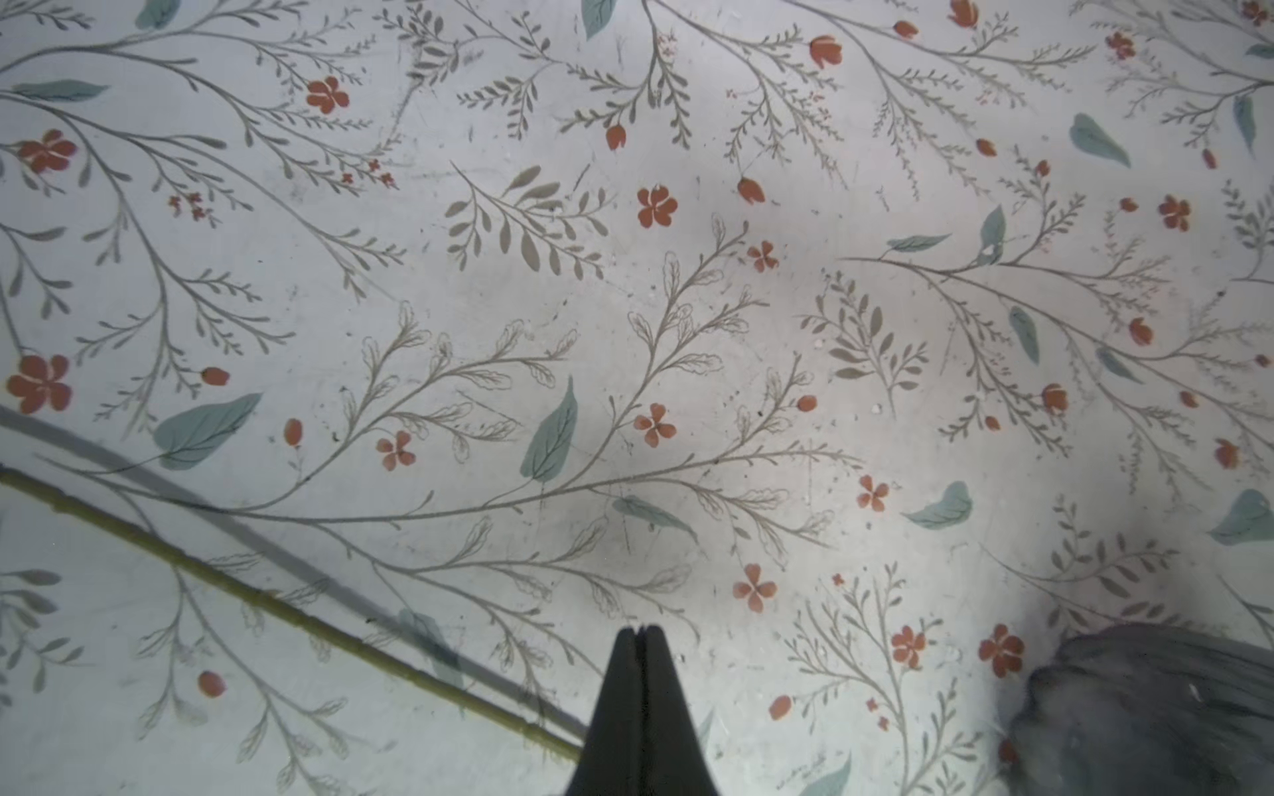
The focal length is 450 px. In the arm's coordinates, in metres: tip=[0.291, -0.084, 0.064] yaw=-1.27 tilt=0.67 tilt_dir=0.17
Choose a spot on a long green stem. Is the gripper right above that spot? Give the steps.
Long green stem: at (276, 605)
Where the gripper would land: (615, 599)
Gap right in the picture: about -0.105 m
Gap up in the picture: about 0.000 m
Picture right, in the arm's axes = (cos(yaw), sin(yaw)) = (cos(-1.27), sin(-1.27)) = (0.296, -0.955)
Picture up, in the arm's axes = (-sin(yaw), cos(yaw)) = (0.955, 0.296)
Move = gap right * picture right + gap up * picture up = -0.105 * (0.296, -0.955) + 0.000 * (0.955, 0.296) = (-0.031, 0.100) m
Target = tip + move = (0.291, -0.084) + (-0.031, 0.100) = (0.260, 0.016) m
Distance to move = sqrt((-0.031)^2 + 0.100^2) = 0.105 m
Lined up (within 0.02 m)? 0.105 >= 0.02, so no
